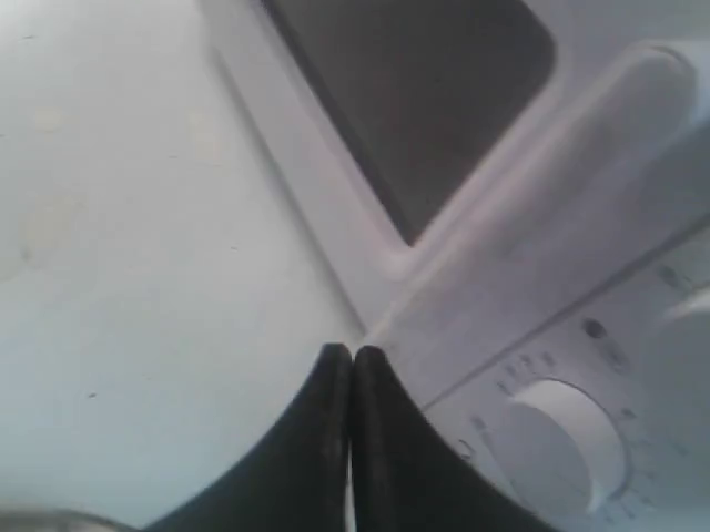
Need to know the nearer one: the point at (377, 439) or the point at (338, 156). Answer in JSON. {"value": "point at (377, 439)"}
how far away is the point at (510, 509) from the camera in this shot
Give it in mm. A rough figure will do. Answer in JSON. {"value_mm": 64}
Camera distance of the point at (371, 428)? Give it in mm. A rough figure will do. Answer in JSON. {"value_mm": 84}
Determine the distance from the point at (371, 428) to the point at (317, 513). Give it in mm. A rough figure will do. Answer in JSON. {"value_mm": 25}
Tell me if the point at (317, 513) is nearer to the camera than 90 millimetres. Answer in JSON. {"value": true}
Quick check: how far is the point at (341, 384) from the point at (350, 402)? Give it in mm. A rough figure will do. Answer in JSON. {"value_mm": 4}
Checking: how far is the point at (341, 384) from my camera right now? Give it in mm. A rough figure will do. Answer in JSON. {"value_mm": 97}
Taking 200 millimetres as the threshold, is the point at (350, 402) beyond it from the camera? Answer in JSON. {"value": false}
